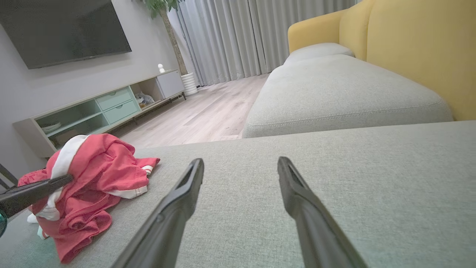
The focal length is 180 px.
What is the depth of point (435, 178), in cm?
18.8
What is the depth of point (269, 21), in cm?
300.3
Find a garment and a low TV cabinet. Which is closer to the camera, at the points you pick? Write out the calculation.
Garment: pixel (100, 167), depth ≈ 28.7 cm
Low TV cabinet: pixel (100, 108), depth ≈ 181.8 cm
Compare the depths: 28.7 < 181.8
Closer to the camera: garment
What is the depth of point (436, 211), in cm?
15.7
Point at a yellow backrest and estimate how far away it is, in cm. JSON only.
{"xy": [420, 51], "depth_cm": 58.4}
